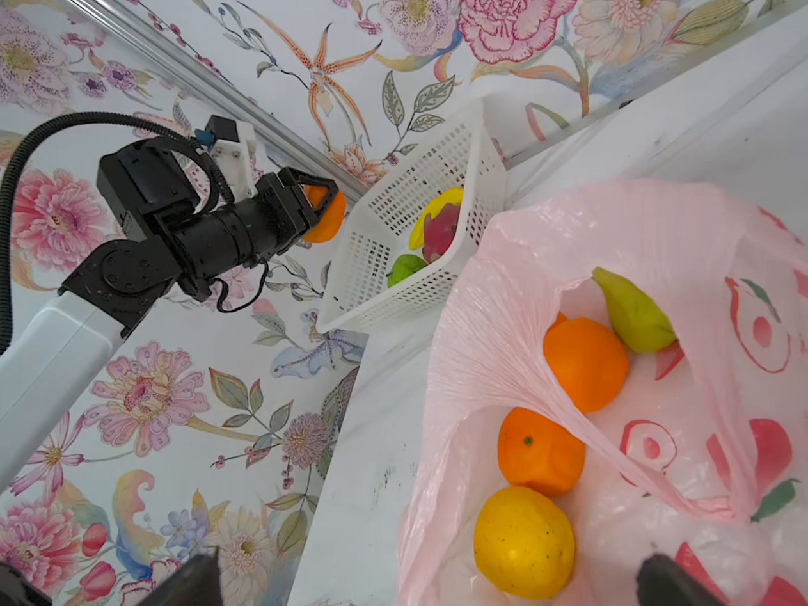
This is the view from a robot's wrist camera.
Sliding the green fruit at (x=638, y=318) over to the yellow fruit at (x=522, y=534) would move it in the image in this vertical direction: down.
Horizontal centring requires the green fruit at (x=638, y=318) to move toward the left.
